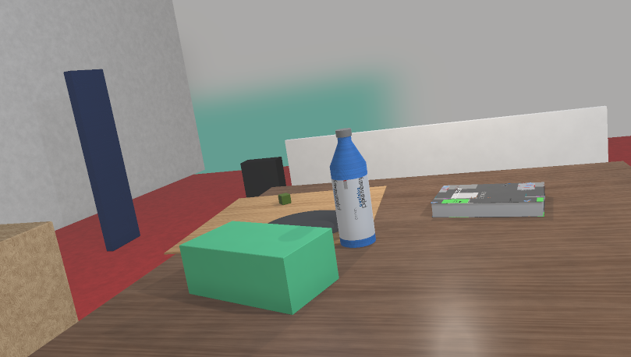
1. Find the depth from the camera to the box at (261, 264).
730 millimeters
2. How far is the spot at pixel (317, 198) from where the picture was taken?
1358 millimeters
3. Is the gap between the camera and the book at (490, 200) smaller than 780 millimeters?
No
